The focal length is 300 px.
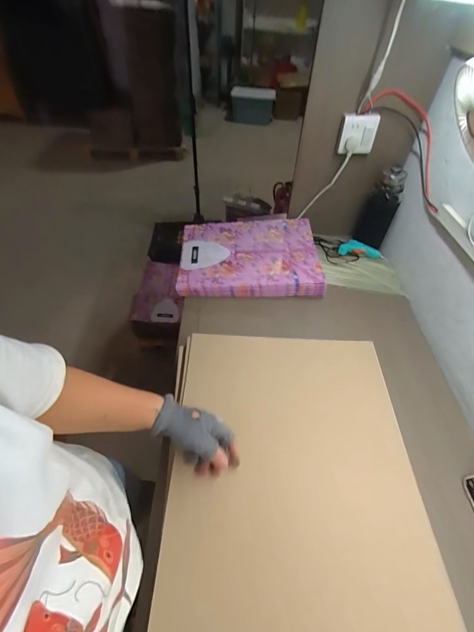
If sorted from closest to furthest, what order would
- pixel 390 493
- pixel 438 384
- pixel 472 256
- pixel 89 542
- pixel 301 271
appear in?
pixel 89 542, pixel 390 493, pixel 472 256, pixel 438 384, pixel 301 271

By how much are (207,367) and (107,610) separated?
0.414 m

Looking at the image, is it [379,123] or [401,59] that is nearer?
[401,59]

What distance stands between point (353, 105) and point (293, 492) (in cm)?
88.3

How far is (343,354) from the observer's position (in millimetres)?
612

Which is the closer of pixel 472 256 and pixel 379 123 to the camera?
pixel 472 256

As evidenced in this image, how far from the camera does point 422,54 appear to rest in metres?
0.641

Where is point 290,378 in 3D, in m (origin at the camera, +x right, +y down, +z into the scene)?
(0.114, 0.132, 0.640)

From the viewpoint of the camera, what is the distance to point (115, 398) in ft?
1.363

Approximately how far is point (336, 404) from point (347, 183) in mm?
622

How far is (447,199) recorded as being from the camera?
2.169 feet

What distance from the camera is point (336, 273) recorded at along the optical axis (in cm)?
89.3

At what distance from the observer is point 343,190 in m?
0.889

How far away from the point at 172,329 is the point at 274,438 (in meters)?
0.893

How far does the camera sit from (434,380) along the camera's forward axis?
69.6 centimetres

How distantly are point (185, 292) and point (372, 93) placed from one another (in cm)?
64.7

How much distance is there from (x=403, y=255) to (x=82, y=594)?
93.8cm

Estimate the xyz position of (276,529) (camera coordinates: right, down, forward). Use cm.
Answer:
(7.3, 38.8, 55.1)

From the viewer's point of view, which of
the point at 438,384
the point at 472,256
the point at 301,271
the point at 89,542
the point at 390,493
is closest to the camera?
the point at 89,542

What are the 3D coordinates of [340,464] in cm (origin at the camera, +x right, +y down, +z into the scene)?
(19.8, 28.2, 57.6)

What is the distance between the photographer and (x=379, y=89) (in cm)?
69.2

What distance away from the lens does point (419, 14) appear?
0.573 m

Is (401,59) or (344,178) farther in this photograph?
(344,178)
